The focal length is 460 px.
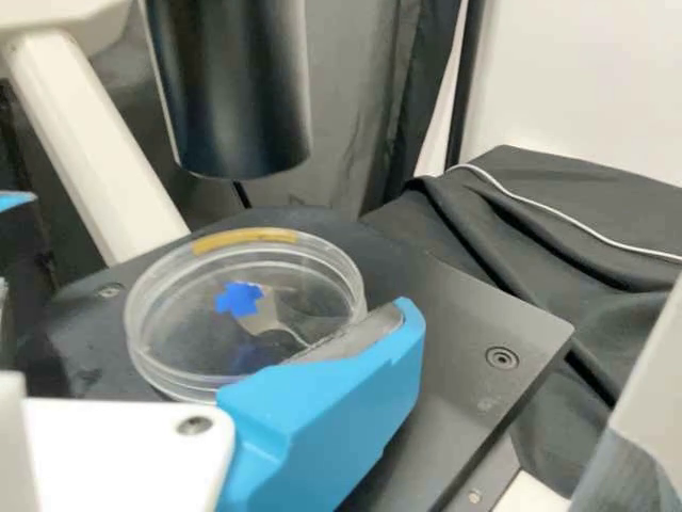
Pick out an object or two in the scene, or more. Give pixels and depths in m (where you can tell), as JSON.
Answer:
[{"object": "dark stage", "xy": [468, 304], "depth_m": 0.207}, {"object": "petri dish", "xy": [243, 318]}]

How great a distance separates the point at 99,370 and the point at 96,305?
0.131 feet

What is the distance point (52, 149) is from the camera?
0.846ft

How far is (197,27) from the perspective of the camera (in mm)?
122

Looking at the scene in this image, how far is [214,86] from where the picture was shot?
130 millimetres

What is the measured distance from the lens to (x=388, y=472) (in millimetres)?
146

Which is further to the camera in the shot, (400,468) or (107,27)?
(107,27)

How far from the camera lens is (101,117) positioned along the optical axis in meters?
0.264

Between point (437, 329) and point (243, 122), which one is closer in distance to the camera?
point (243, 122)

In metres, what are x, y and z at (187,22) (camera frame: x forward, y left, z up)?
(0.122, 0.041, 0.061)

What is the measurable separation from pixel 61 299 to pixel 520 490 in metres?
0.200

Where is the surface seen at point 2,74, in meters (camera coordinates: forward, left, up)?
(0.263, 0.192, 0.102)

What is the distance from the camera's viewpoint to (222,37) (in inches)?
4.87

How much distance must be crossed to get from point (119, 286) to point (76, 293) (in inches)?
0.71

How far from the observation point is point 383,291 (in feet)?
0.706

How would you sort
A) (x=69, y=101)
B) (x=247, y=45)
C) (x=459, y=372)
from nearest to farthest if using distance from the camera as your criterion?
(x=247, y=45), (x=459, y=372), (x=69, y=101)

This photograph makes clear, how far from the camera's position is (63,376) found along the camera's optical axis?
0.579ft
